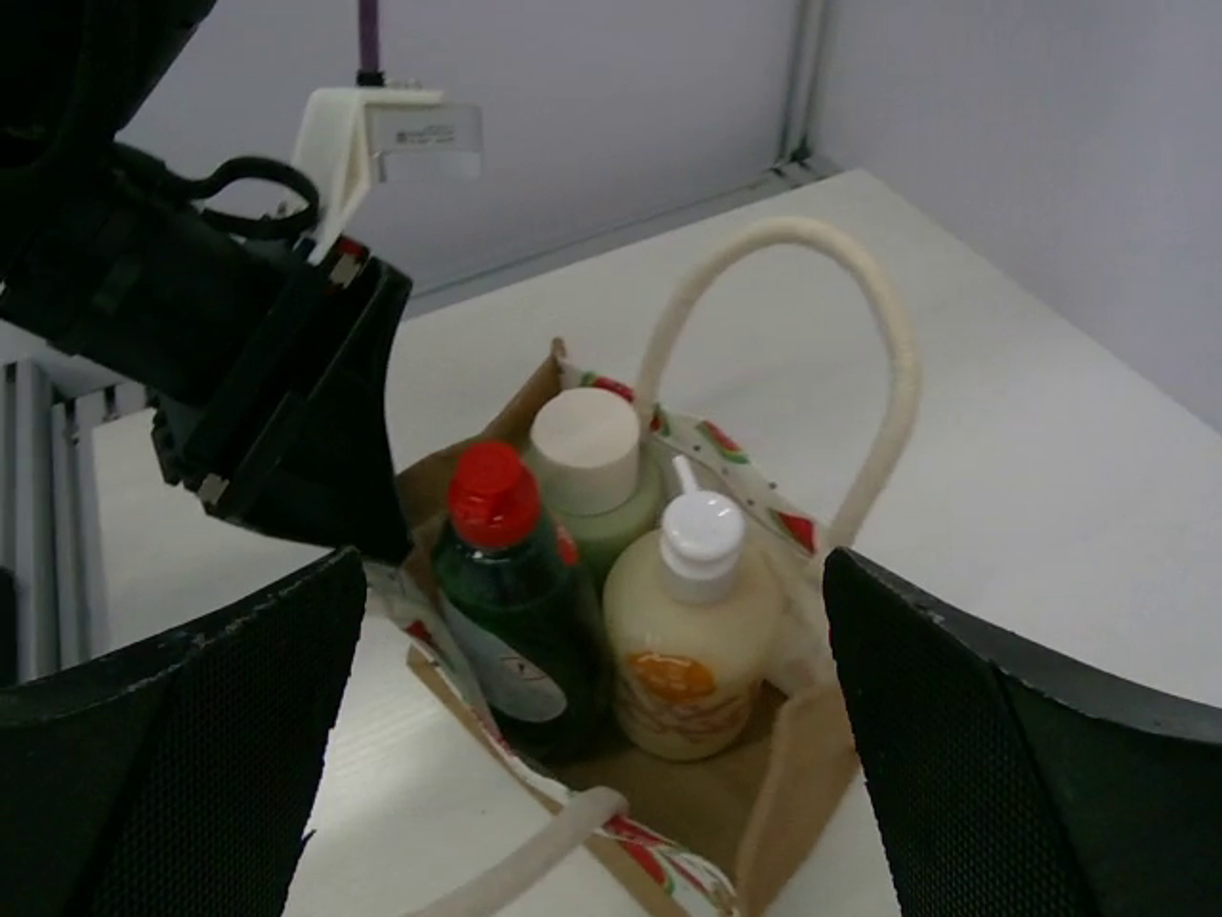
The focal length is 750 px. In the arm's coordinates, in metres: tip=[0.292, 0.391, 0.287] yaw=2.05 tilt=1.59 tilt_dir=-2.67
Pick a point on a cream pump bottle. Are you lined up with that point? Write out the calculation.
Cream pump bottle: at (692, 660)
Where the gripper would land if it went straight down: (604, 878)
Error right in the picture ≈ 0.035 m
Error up in the picture ≈ 0.050 m
Picture right, in the arm's axes = (cos(yaw), sin(yaw)) = (cos(2.05), sin(2.05)) = (-0.461, 0.887)
Picture up, in the arm's axes = (-sin(yaw), cos(yaw)) = (-0.887, -0.461)
Move = error right · picture right + error up · picture up = 0.035 · (-0.461, 0.887) + 0.050 · (-0.887, -0.461) = (-0.060, 0.008) m
Goal = tip + move = (0.292, 0.391) + (-0.060, 0.008) = (0.232, 0.399) m
Distance to move = √((-0.060)² + 0.008²) = 0.061 m
Lined up (within 0.02 m)? 0.061 ≥ 0.02, so no
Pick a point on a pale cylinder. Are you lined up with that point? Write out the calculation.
Pale cylinder: at (589, 470)
Where the gripper would land if it went straight down: (604, 878)
Error right in the picture ≈ -0.004 m
Error up in the picture ≈ 0.117 m
Picture right, in the arm's axes = (cos(yaw), sin(yaw)) = (cos(2.05), sin(2.05)) = (-0.461, 0.887)
Picture up, in the arm's axes = (-sin(yaw), cos(yaw)) = (-0.887, -0.461)
Move = error right · picture right + error up · picture up = -0.004 · (-0.461, 0.887) + 0.117 · (-0.887, -0.461) = (-0.102, -0.057) m
Goal = tip + move = (0.292, 0.391) + (-0.102, -0.057) = (0.190, 0.334) m
Distance to move = √((-0.102)² + (-0.057)²) = 0.117 m
Lined up (within 0.02 m)? 0.117 ≥ 0.02, so no
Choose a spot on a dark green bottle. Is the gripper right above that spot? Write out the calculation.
Dark green bottle: at (506, 621)
Where the gripper would land if it went straight down: (604, 878)
Error right in the picture ≈ -0.033 m
Error up in the picture ≈ 0.051 m
Picture right, in the arm's axes = (cos(yaw), sin(yaw)) = (cos(2.05), sin(2.05)) = (-0.461, 0.887)
Picture up, in the arm's axes = (-sin(yaw), cos(yaw)) = (-0.887, -0.461)
Move = error right · picture right + error up · picture up = -0.033 · (-0.461, 0.887) + 0.051 · (-0.887, -0.461) = (-0.030, -0.053) m
Goal = tip + move = (0.292, 0.391) + (-0.030, -0.053) = (0.262, 0.338) m
Distance to move = √((-0.030)² + (-0.053)²) = 0.061 m
Lined up (within 0.02 m)? 0.061 ≥ 0.02, so no
